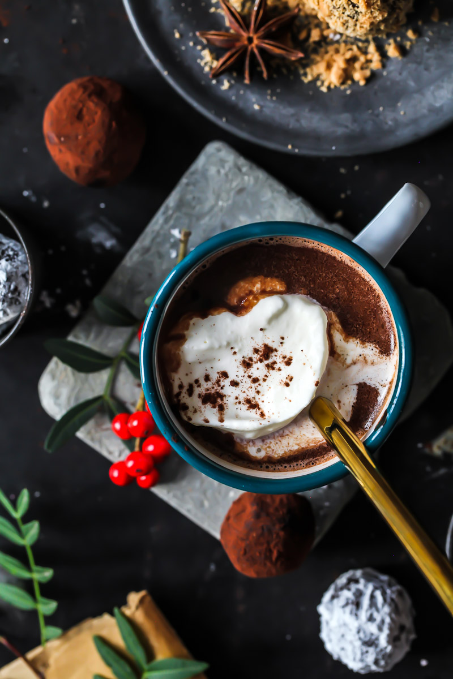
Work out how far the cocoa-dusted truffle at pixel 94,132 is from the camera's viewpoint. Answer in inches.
12.5 inches

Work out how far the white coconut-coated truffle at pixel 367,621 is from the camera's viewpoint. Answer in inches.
12.8 inches

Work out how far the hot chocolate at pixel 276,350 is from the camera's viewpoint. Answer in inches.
10.6 inches

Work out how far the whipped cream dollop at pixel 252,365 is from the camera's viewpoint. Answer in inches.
10.7 inches

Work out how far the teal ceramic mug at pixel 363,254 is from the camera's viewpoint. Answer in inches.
10.1 inches

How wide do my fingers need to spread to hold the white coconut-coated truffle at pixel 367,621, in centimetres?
3.4 centimetres

